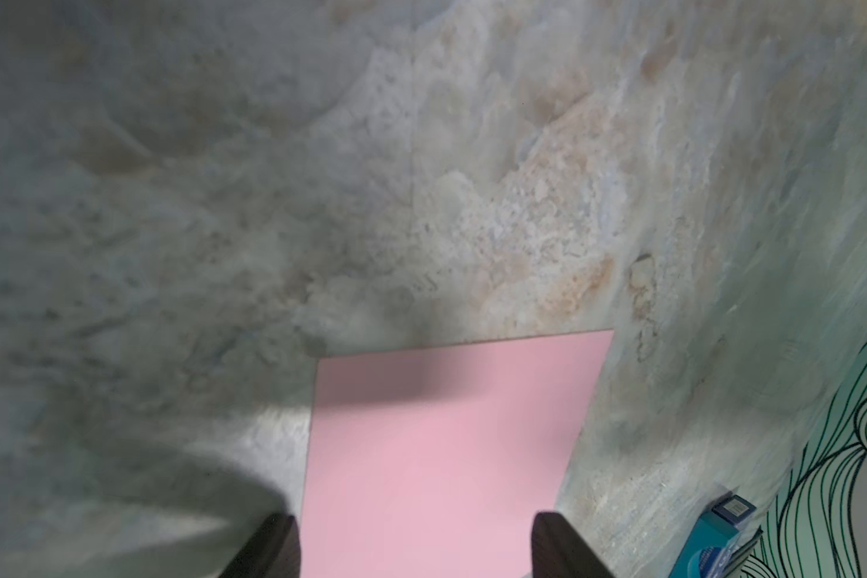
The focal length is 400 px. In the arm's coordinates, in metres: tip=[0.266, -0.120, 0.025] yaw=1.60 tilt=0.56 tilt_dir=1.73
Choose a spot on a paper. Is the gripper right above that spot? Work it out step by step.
Paper: pixel (438, 457)
Spot straight below the gripper: (377, 476)
Error right in the image ≈ 0.021 m
Error up in the image ≈ -0.004 m
Image right, in the arm's axes = (cos(yaw), sin(yaw)) = (cos(1.60), sin(1.60)) = (-0.029, 1.000)
Image up, in the arm's axes = (-sin(yaw), cos(yaw)) = (-1.000, -0.029)
Move = error right * image right + error up * image up = 0.021 * (-0.029, 1.000) + (-0.004) * (-1.000, -0.029) = (0.003, 0.021) m
New position = tip + move = (0.266, -0.120) + (0.003, 0.021) = (0.269, -0.099) m
Length of the move = sqrt(0.003^2 + 0.021^2) = 0.021 m
Lined up (within 0.02 m)? 0.021 >= 0.02, so no
